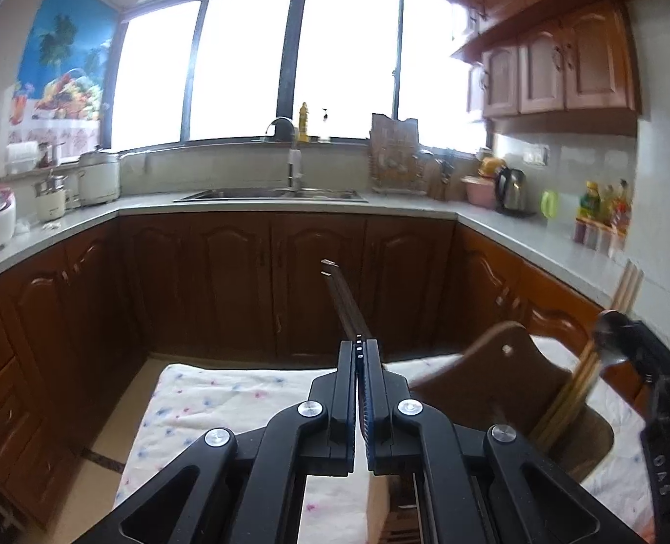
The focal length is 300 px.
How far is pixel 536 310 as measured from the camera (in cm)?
62.0

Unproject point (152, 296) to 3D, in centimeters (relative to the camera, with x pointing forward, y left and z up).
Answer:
(120.7, 83.4, -11.0)

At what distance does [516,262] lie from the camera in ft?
2.370

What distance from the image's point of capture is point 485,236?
91.6 cm

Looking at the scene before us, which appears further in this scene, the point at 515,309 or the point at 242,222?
the point at 242,222

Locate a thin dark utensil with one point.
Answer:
[340,297]

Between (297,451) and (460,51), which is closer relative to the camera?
(297,451)

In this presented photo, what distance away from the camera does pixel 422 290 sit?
1.211 m

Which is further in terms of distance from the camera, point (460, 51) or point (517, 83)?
point (460, 51)

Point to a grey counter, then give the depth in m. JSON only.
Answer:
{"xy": [538, 251], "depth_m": 0.639}

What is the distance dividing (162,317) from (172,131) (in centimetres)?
107.6

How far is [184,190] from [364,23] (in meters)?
1.398

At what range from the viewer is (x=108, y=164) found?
1.153 metres

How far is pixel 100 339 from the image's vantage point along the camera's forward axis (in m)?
0.982

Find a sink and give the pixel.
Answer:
[270,193]

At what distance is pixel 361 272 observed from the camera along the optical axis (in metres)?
1.183

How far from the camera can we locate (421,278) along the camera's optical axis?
119.8 centimetres

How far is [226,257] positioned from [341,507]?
107.7cm

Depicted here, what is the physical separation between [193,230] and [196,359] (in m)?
0.627

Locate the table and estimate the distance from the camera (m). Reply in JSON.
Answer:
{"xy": [235, 392], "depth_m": 0.342}

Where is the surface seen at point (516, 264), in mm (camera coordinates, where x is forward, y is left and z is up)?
(722, -492, 22)

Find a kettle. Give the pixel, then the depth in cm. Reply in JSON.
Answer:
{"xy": [511, 190], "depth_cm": 125.6}

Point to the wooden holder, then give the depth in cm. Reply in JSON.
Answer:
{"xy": [499, 363], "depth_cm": 12.3}
